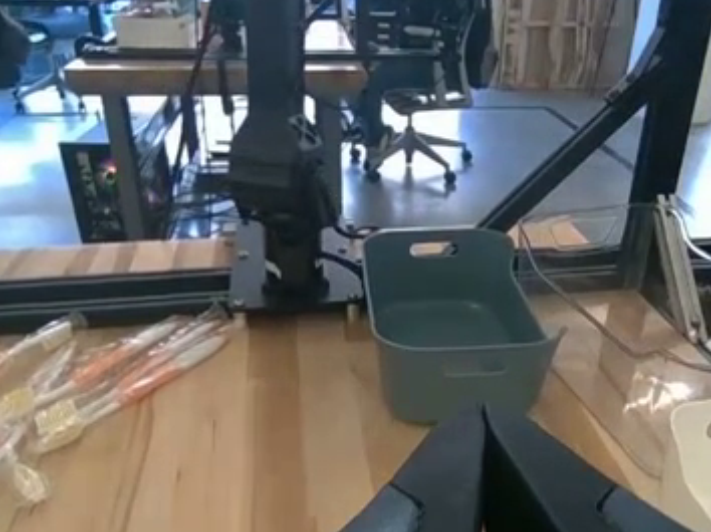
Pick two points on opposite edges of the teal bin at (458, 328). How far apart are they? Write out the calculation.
Actual size ≈ 14.4 cm
Edge pixels: (375, 331), (530, 313)
Size in pixels = √((530 − 375)² + (331 − 313)²) = 156 px
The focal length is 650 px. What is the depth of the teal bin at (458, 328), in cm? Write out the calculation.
Distance from the camera = focal length × actual size / size in pixels = 650 × 14.4 / 156 = 60.0 cm
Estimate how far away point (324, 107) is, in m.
1.87
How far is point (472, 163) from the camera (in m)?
3.54
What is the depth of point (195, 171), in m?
2.79
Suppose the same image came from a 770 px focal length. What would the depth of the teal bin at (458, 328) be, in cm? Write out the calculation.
Distance from the camera = focal length × actual size / size in pixels = 770 × 14.4 / 156 = 71.1 cm
